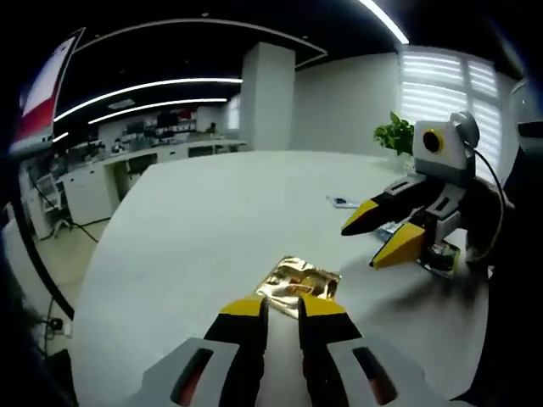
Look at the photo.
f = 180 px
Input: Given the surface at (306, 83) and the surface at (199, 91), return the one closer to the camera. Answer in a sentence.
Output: That's the surface at (306, 83).
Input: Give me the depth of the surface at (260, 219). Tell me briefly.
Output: Around 27.1 centimeters.
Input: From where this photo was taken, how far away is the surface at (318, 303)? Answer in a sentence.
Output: The camera is 9.5 centimeters from the surface at (318, 303).
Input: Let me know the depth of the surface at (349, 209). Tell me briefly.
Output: Close to 32.3 centimeters.
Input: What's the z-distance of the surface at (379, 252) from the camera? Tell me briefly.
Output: 12.3 centimeters, roughly.
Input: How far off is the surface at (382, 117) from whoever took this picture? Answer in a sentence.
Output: The camera is 208.0 centimeters from the surface at (382, 117).
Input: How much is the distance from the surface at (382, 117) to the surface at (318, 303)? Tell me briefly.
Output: 291.0 centimeters
